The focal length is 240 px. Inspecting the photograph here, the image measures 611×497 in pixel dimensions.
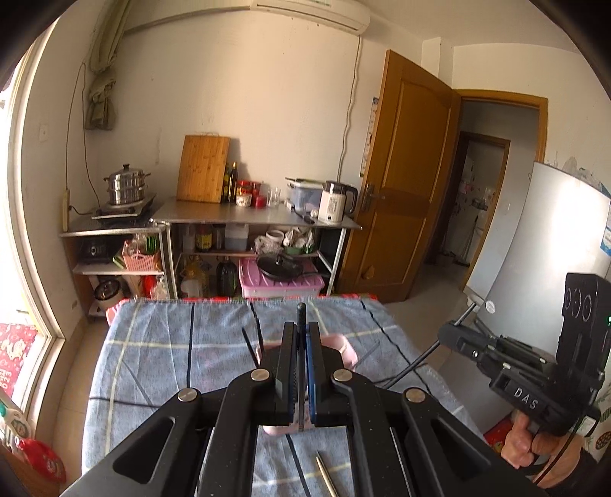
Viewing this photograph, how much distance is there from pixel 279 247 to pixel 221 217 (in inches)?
20.76

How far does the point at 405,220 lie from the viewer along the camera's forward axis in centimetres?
162.0

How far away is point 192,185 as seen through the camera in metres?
1.342

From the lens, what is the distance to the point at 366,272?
5.736 ft

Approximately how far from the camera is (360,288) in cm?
181.0

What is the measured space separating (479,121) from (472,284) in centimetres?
213.9

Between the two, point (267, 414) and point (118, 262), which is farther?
point (118, 262)

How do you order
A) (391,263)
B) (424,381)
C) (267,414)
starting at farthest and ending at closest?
(391,263) > (424,381) > (267,414)

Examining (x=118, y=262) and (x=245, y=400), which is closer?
(x=245, y=400)

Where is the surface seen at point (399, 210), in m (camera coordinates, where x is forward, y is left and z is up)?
(1.558, -0.697, 0.409)

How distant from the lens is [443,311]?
205.7 cm

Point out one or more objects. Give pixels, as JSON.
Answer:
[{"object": "thin black chopstick", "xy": [301, 312]}]

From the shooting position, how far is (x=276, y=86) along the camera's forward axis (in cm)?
122.9

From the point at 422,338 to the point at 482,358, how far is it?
70.83 inches

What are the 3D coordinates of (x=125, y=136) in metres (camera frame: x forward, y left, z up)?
(1.044, 1.184, 0.877)

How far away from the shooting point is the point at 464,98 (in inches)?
45.91

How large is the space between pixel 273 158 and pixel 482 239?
99.62 inches

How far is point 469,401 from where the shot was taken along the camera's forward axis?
0.777 metres
